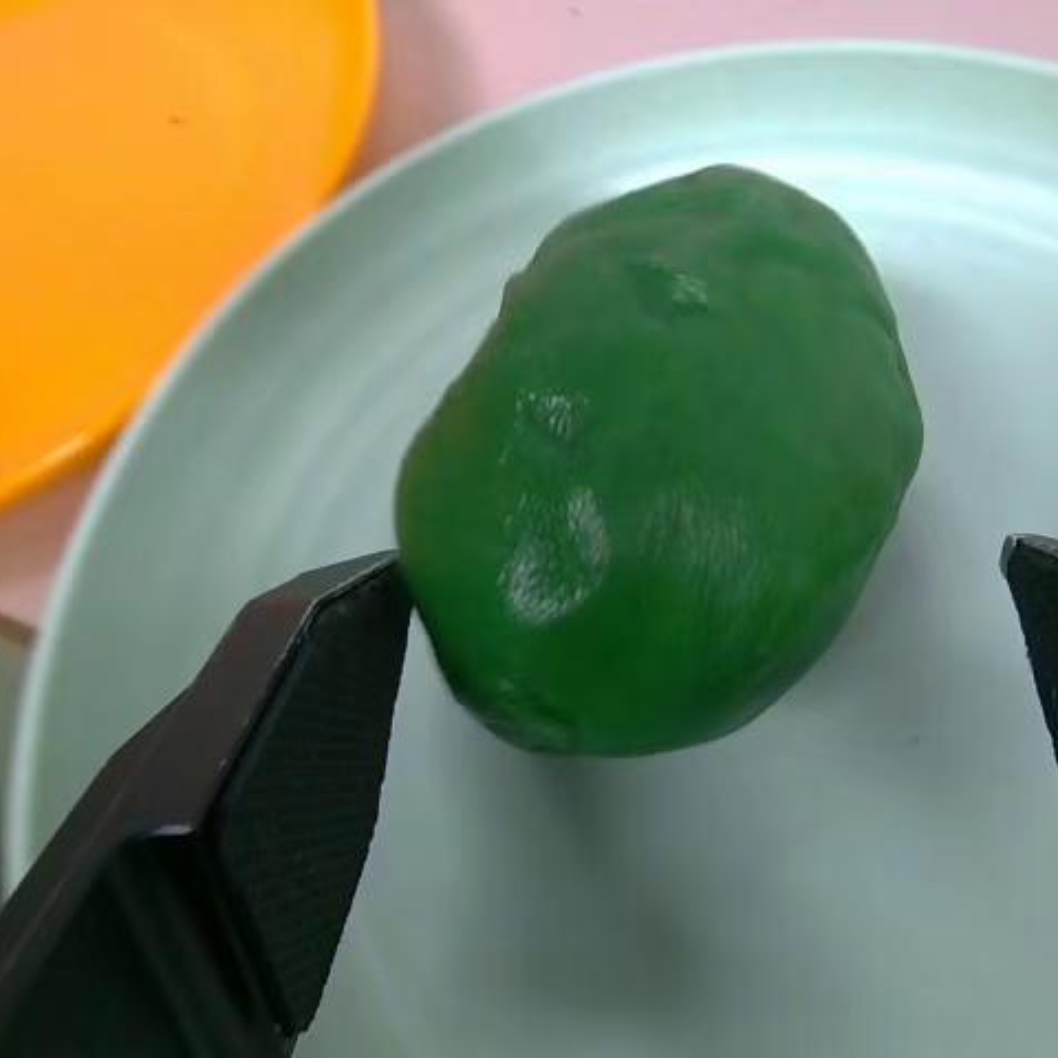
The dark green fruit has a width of 1.9 inches.
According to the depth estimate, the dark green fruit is 3.1 inches from the camera.
